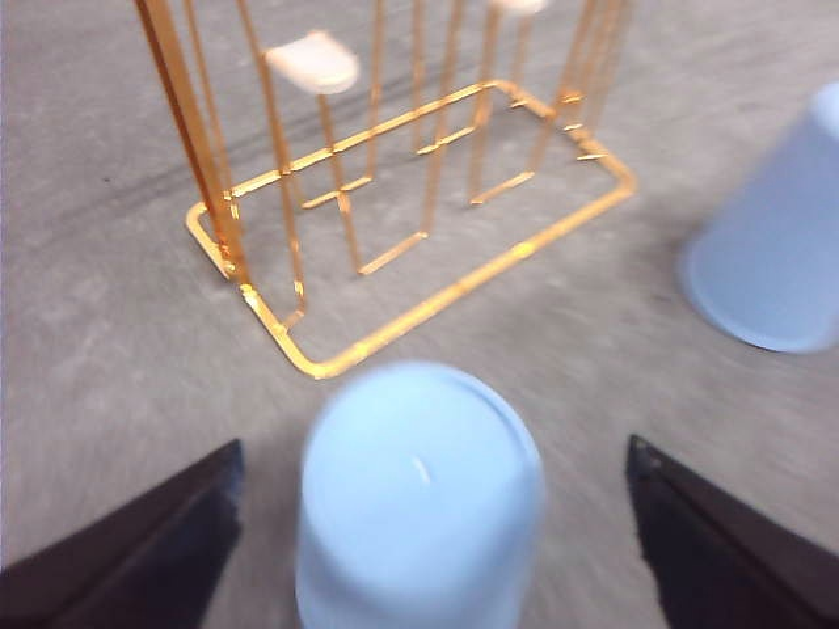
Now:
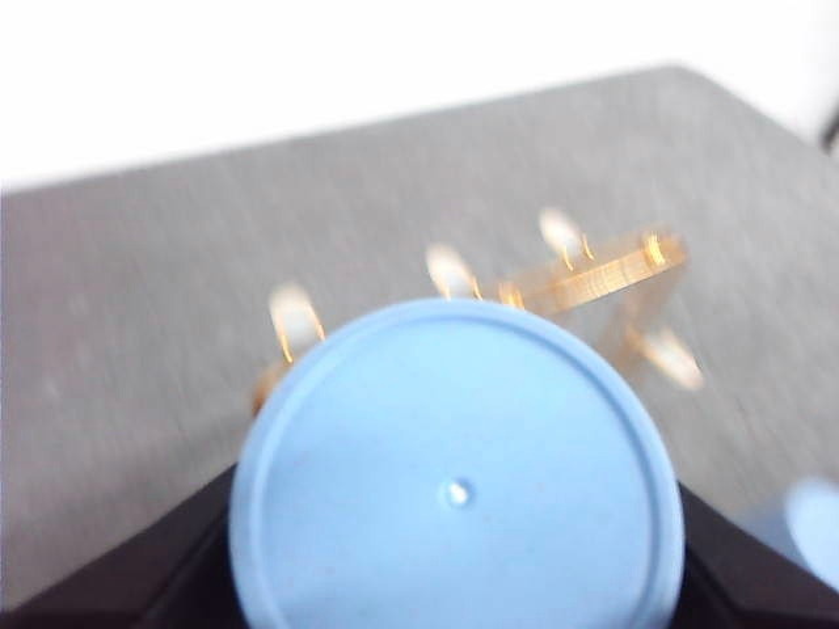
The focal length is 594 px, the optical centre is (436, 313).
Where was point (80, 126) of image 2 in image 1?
out of view
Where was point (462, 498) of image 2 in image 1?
moved
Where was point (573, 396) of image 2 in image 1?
moved
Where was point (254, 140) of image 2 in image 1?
out of view
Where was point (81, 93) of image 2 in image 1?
out of view
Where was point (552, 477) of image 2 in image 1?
moved
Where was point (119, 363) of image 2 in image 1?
[33, 137]
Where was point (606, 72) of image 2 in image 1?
out of view
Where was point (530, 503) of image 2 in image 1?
moved
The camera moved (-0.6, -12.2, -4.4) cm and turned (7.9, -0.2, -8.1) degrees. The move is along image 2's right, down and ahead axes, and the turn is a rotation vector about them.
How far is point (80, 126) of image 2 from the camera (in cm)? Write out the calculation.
Same point in image 1: out of view, so can't triangulate
Depth by eye ~ 50.6 cm
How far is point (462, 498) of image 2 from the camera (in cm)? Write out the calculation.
Same point in image 1: it moved, so can't triangulate
Depth by eye ~ 7.7 cm
